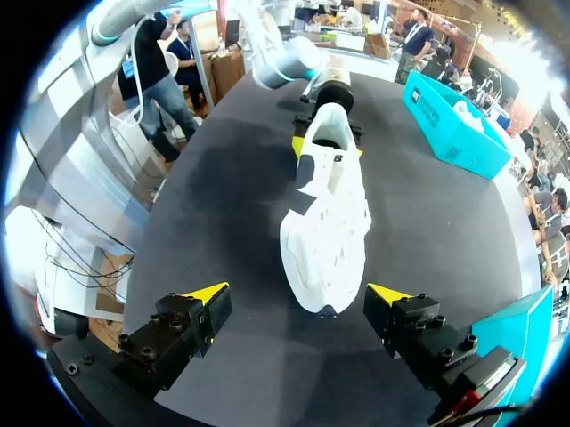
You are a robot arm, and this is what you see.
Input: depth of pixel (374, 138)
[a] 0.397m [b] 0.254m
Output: a
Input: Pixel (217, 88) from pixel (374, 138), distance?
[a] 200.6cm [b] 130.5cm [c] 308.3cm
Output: a
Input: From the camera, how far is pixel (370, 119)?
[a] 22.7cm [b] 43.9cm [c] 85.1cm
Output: b
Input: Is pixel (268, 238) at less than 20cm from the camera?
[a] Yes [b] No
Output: b
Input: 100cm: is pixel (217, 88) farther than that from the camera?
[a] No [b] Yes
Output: b
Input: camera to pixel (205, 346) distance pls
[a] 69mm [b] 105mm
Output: a
